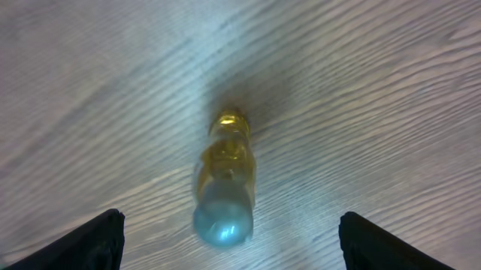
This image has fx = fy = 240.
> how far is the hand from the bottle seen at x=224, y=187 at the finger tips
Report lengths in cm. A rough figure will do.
4 cm.
